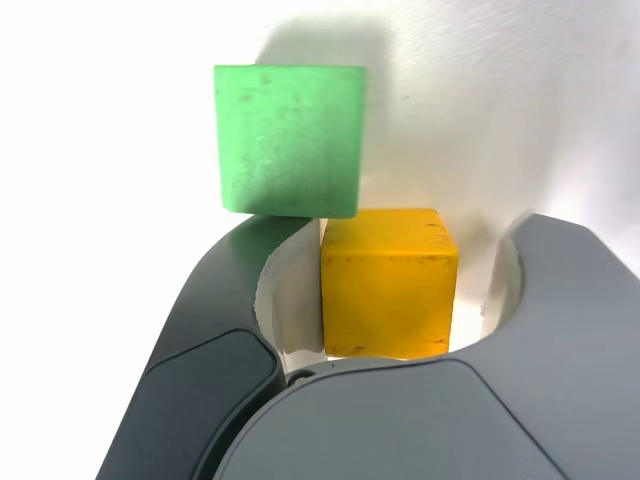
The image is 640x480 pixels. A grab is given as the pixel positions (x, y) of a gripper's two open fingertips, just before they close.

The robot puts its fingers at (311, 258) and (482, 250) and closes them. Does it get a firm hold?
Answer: No

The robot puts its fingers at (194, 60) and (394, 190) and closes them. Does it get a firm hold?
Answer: Yes

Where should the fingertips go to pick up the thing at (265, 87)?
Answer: [[210, 127], [397, 132]]

